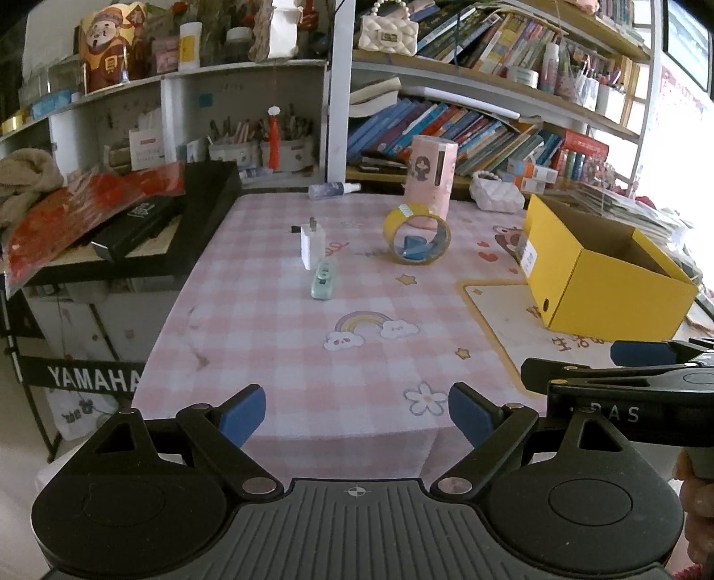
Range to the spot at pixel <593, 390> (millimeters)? approximately 98 mm
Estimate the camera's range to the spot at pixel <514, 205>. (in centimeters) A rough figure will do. approximately 71 cm
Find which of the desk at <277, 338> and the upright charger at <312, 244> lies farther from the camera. the upright charger
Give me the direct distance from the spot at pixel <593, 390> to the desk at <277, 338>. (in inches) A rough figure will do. approximately 11 in
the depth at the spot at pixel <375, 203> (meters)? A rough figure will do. approximately 0.68 m
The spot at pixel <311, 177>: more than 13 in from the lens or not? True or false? true
